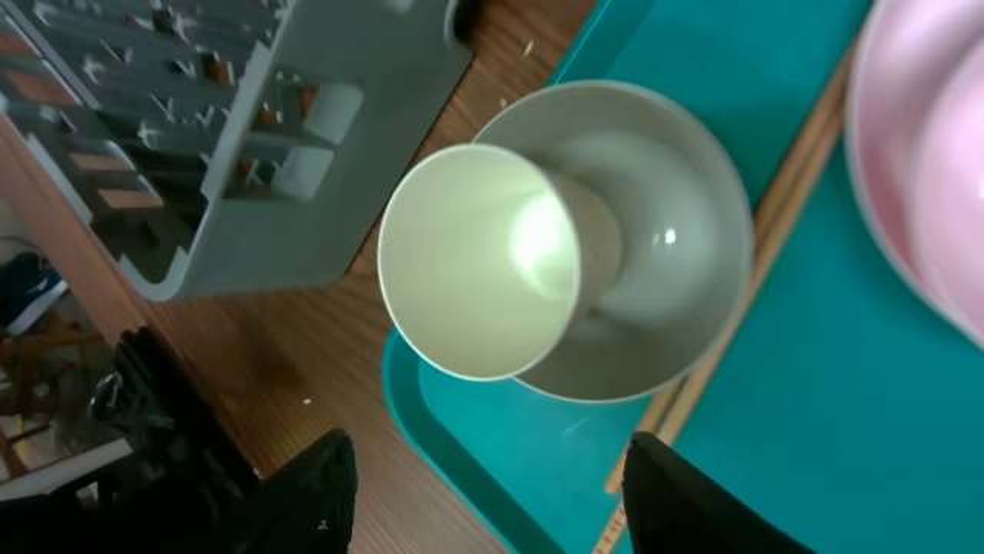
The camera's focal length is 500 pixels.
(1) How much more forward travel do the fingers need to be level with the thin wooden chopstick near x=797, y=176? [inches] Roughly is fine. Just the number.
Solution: 5
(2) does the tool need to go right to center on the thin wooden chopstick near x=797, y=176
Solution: Yes.
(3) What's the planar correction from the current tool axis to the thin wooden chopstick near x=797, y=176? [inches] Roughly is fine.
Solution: 5 right, 1 up
